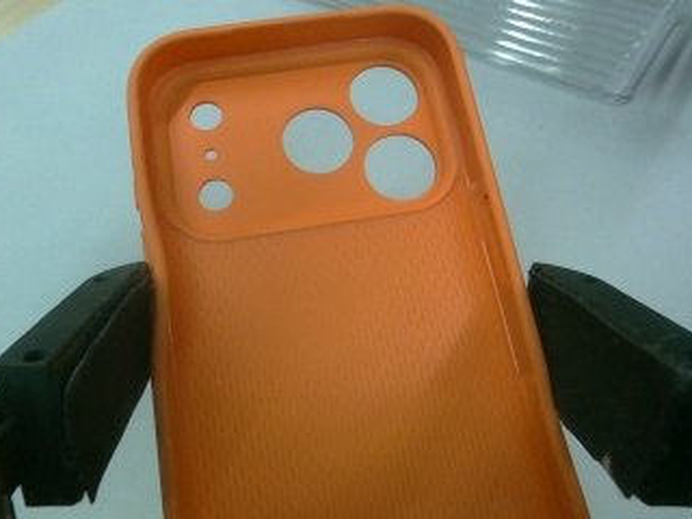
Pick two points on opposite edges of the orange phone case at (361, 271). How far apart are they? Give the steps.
Real size ≈ 6.8 cm
Edges: (157, 290), (515, 258)
Size in pixels = √((515 − 157)² + (290 − 258)²) = 359 px
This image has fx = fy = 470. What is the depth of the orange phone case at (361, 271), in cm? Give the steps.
Depth = focal length × real size ÷ size in pixels = 470 × 6.8 ÷ 359 = 8.9 cm
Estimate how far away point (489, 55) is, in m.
0.26
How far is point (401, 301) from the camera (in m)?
0.09
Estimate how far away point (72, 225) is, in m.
0.23
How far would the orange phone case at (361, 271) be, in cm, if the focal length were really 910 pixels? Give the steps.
Depth = focal length × real size ÷ size in pixels = 910 × 6.8 ÷ 359 = 17.2 cm
